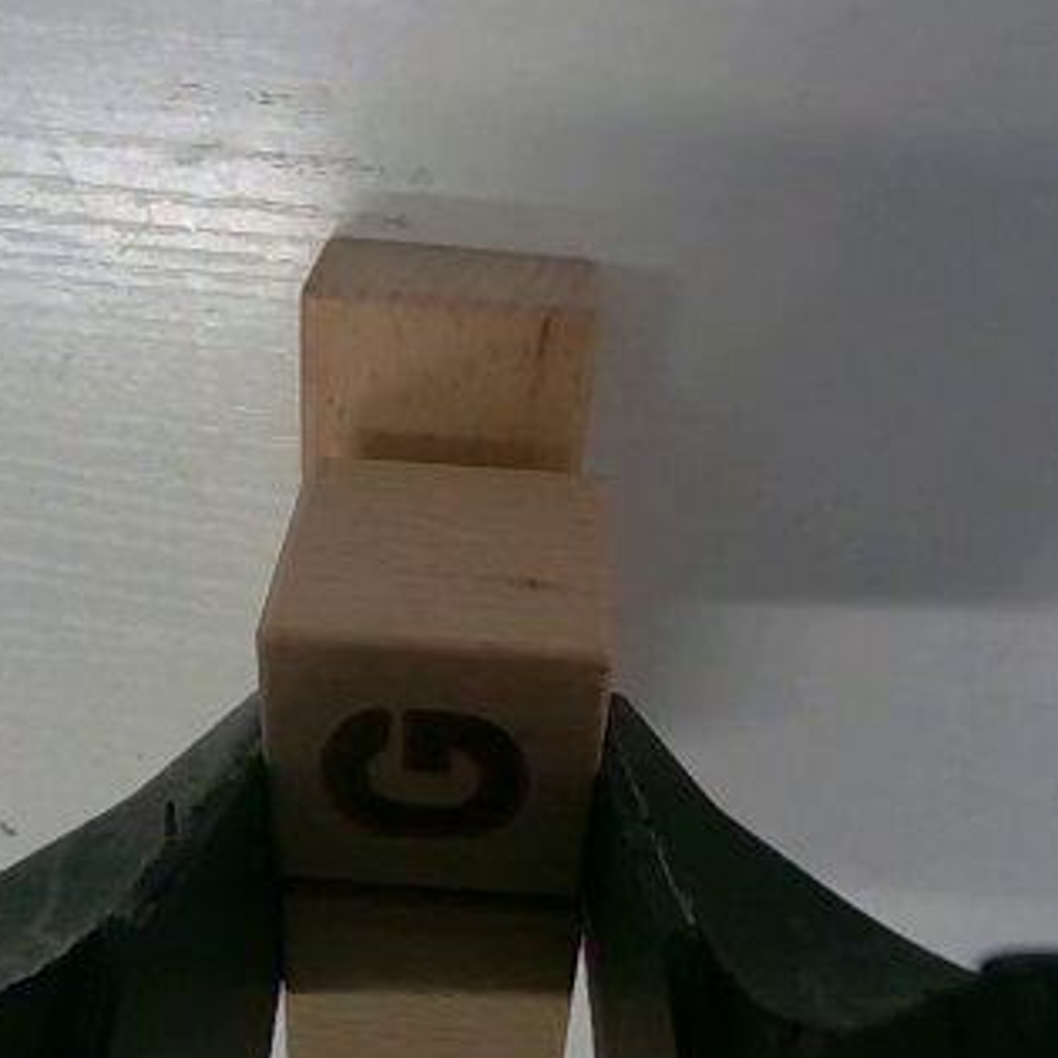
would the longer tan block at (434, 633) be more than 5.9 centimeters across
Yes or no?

No.

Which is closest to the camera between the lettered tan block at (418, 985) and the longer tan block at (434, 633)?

The closer one is the longer tan block.

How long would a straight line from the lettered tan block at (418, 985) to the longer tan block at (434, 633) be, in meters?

They're about 0.043 meters apart.

